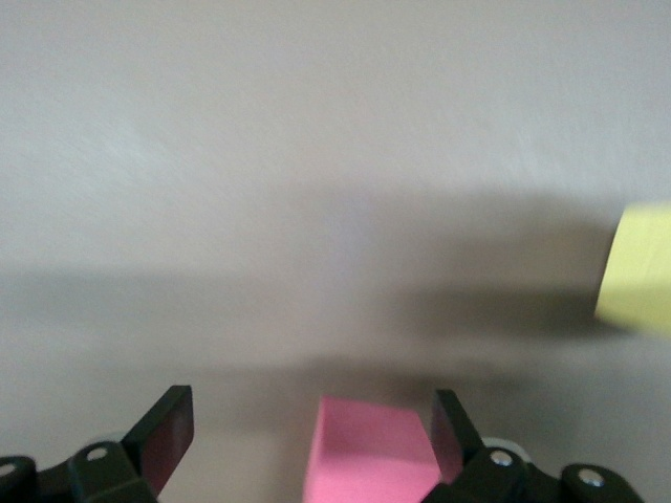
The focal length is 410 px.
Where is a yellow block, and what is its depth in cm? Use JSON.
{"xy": [634, 296], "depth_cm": 21.3}
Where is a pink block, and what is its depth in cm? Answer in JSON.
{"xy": [371, 455], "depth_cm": 19.2}
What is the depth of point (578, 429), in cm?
25.2
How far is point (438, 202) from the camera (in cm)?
24.1
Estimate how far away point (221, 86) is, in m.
0.236
